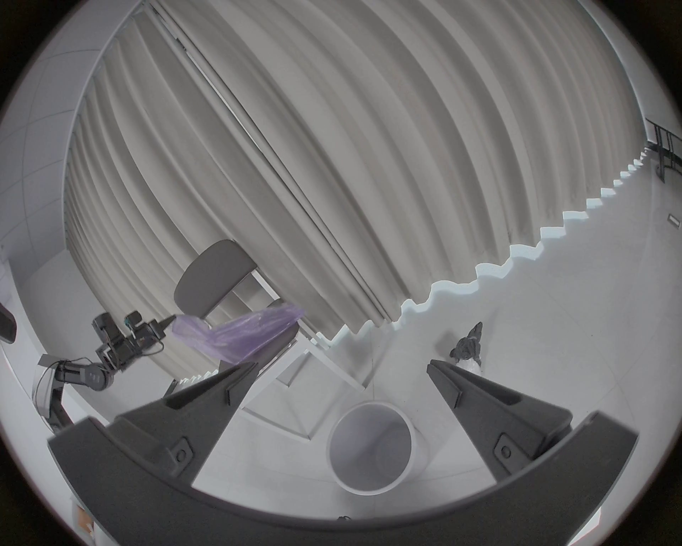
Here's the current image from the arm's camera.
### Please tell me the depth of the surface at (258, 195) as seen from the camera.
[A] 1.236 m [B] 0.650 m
B

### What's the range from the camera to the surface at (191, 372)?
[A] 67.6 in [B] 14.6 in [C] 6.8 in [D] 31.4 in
A

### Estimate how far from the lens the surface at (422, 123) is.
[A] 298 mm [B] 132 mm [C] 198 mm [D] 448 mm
D

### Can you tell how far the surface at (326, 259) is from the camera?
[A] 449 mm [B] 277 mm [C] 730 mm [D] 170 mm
C

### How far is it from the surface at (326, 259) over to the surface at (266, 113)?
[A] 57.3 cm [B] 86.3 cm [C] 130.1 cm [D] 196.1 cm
A

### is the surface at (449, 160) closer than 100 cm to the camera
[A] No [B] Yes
B

